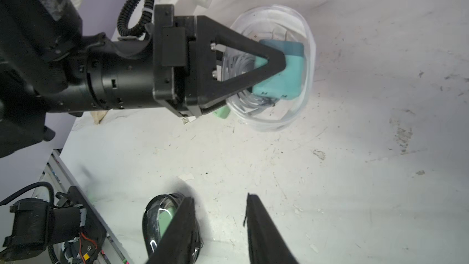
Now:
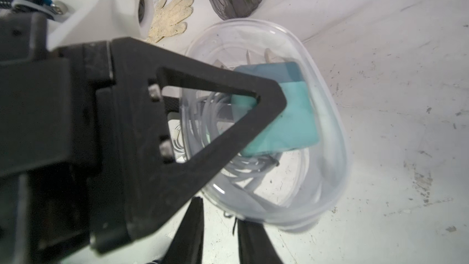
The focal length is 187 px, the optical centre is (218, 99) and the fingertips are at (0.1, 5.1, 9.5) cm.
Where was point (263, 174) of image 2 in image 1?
[264, 108]
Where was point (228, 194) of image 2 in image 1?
[240, 111]
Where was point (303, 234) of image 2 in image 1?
[294, 176]
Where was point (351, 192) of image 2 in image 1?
[339, 144]
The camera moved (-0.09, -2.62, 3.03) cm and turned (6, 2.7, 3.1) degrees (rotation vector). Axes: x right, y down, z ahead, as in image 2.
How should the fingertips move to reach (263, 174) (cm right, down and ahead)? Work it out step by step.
In image 1: (264, 108)
Lens distortion: small
Corrected for the turn = (264, 108) rotated by (-6, -2.7, -3.1) degrees = (256, 125)
Disparity in y = 125 - 174 = -49 px
Pixels from centre = 125 - 99 = 26 px
Depth = (focal length · move down - pixels from centre · move ahead) / disparity = (187 · (-2.62) - 26 · 3.03) / (-49) = (-489.94 - 78.78) / (-49) = -568.72 / (-49) = 11.6 cm
Right of the camera ≈ 2.8 cm
Down from the camera ≈ 4.4 cm
From the fingertips = (right, down, depth) - fingertips = (2.8, 4.4, 11.6) - (0.1, 5.1, 9.5) = (2.7, -0.7, 2.1) cm
Between the fingers? no
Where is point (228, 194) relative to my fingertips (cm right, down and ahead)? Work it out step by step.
In image 1: (240, 111)
Lens distortion: small, but non-square pixels can throw off triangulation
Depth by eye ≈ 9.0 cm
Right of the camera ≈ 0.5 cm
Down from the camera ≈ 4.3 cm
From the fingertips = (right, down, depth) - fingertips = (0.5, 4.3, 9.0) - (0.1, 5.1, 9.5) = (0.4, -0.8, -0.5) cm
Between the fingers? yes
